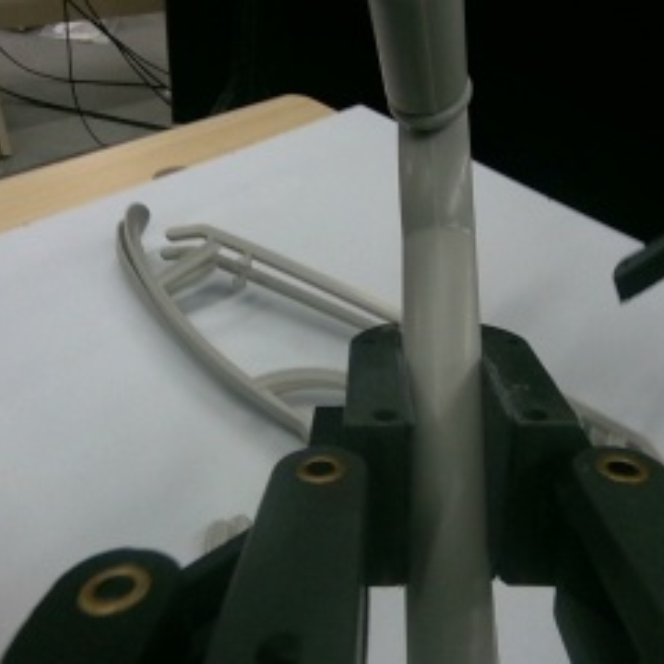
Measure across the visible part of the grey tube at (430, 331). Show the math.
Physical size ≈ 1.3 cm
Edge pixels: (402, 333), (479, 329)
Size in the image = √((479 − 402)² + (333 − 329)²) = 77 px
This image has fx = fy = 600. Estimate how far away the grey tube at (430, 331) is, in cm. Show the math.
Distance = focal length × physical size / size in the image = 600 × 1.3 / 77 = 10.1 cm
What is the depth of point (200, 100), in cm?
155.0
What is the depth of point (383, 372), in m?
0.091
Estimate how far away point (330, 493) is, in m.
0.066
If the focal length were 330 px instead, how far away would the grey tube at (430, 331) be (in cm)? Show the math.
Distance = focal length × physical size / size in the image = 330 × 1.3 / 77 = 5.6 cm
